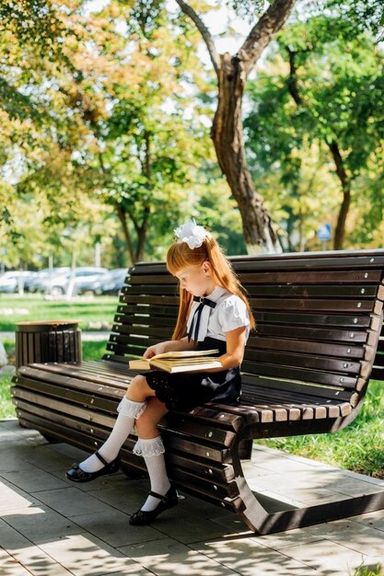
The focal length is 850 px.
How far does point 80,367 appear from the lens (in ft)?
20.1

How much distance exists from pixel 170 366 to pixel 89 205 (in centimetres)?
1996

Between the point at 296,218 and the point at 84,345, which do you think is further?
the point at 296,218

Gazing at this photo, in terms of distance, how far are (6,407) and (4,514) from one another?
3.40 metres

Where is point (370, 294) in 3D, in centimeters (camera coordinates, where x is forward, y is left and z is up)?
(461, -97, -4)

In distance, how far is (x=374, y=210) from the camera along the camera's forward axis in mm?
21719

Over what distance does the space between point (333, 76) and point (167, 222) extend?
630cm

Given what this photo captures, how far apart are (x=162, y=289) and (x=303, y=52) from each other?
12.9 m

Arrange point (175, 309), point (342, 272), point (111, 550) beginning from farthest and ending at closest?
point (175, 309) > point (342, 272) > point (111, 550)

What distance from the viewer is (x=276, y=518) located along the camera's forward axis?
4.15 metres

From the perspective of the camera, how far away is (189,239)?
4371mm

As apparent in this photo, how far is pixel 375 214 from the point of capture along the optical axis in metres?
21.9

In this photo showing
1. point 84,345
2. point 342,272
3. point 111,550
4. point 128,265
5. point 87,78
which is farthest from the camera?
point 128,265

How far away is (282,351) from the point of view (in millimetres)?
5125

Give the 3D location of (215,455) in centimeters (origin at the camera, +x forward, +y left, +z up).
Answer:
(391, -11, -77)

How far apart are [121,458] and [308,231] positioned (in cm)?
3268

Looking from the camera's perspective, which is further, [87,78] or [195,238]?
[87,78]

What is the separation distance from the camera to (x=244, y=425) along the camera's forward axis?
12.8 feet

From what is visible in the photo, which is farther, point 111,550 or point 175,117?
point 175,117

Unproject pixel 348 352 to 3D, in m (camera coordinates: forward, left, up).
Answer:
(4.60, -0.84, -0.35)

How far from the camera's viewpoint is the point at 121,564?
12.3 feet

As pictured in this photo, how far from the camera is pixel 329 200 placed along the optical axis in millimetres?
32344

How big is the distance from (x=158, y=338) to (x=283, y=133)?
41.8ft
